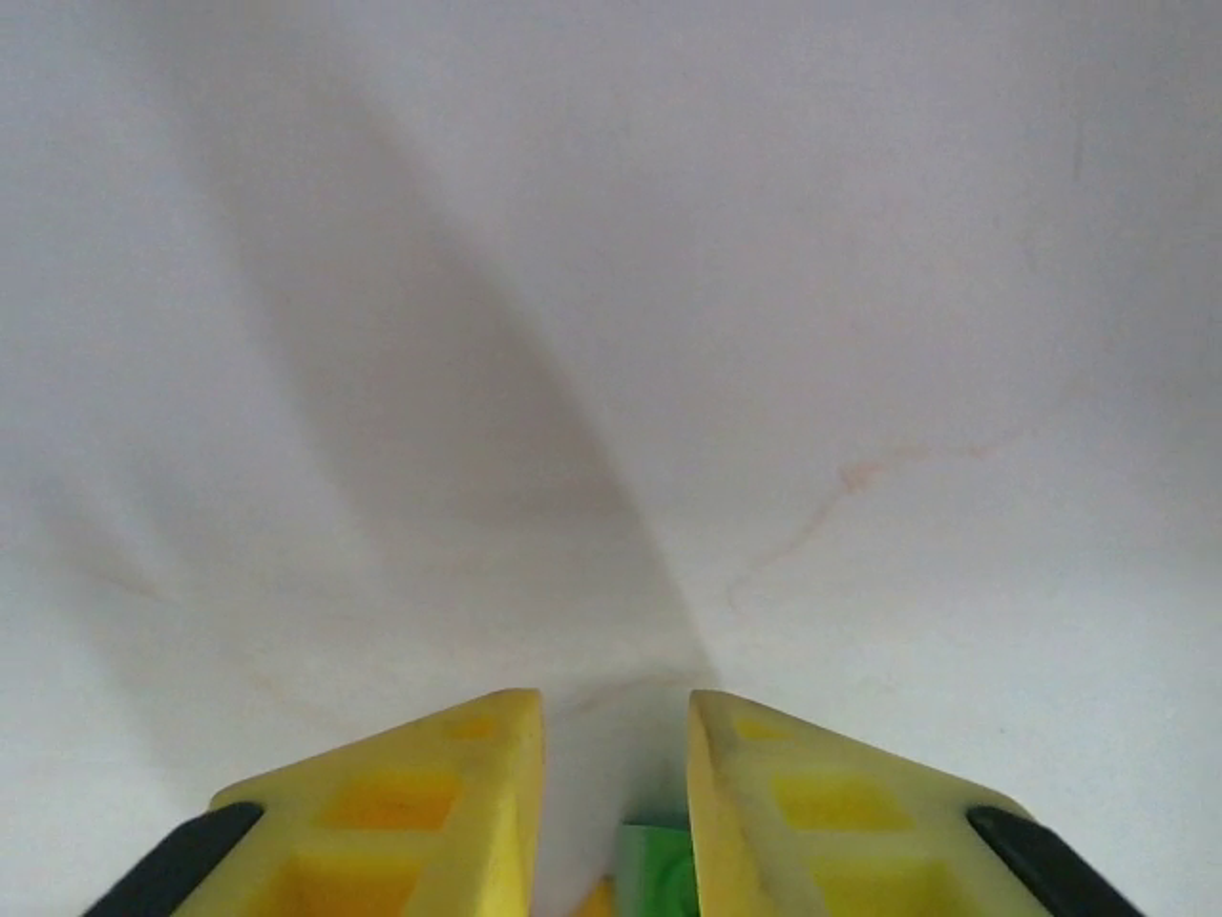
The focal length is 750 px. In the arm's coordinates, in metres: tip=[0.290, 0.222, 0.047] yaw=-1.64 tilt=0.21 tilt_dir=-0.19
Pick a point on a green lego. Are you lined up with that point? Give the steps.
Green lego: pixel (655, 868)
Going straight down, the gripper lands at: (612, 607)
Error right in the image ≈ 0.007 m
Error up in the image ≈ -0.042 m
Image right, in the arm's axes = (cos(yaw), sin(yaw)) = (cos(-1.64), sin(-1.64)) = (-0.069, -0.998)
Image up, in the arm's axes = (-sin(yaw), cos(yaw)) = (0.998, -0.069)
Move = error right × image right + error up × image up = 0.007 × (-0.069, -0.998) + (-0.042) × (0.998, -0.069) = (-0.042, -0.004) m
Target = tip + move = (0.290, 0.222) + (-0.042, -0.004) = (0.248, 0.218) m
Length of the move = √((-0.042)² + (-0.004)²) = 0.042 m
Lined up (within 0.02 m)? 0.042 ≥ 0.02, so no
